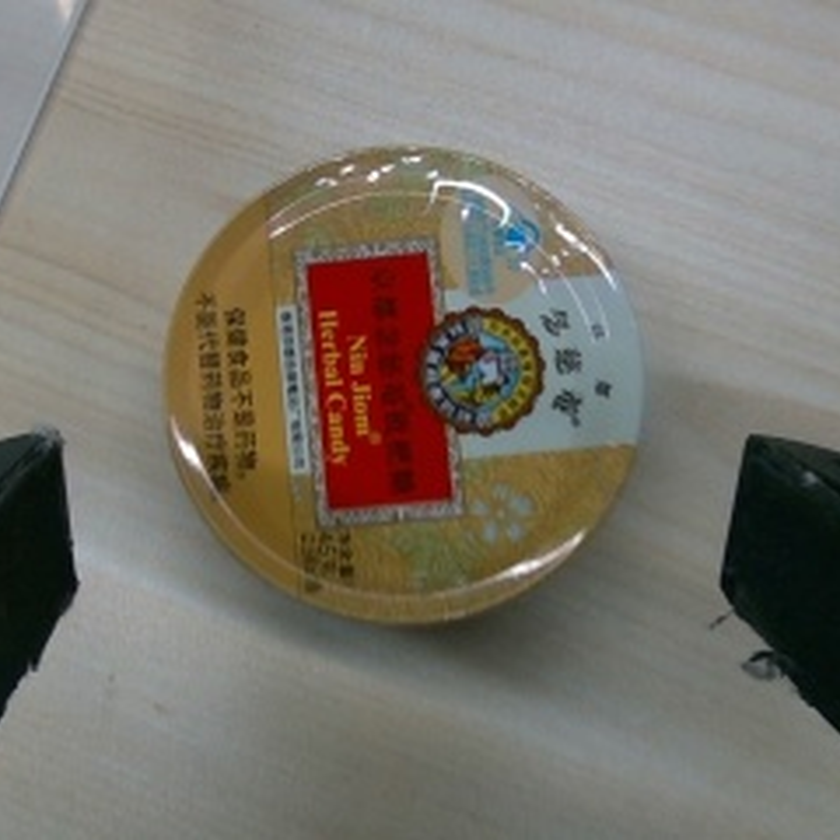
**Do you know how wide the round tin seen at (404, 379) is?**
Maybe 6.9 centimetres.

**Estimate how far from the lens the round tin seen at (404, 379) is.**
Roughly 10.9 centimetres from the viewpoint.

